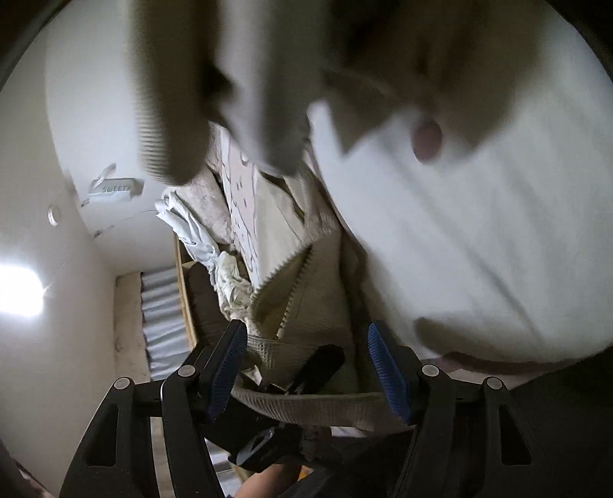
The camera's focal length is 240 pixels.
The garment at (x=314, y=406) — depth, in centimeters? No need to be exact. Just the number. 11
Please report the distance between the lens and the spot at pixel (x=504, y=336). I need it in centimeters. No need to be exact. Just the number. 7
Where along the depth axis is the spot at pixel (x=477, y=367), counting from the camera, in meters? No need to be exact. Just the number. 0.08
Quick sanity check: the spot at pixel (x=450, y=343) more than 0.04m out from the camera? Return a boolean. true
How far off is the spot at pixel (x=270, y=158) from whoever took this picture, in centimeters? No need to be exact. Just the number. 7
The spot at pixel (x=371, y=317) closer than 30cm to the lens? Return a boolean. true
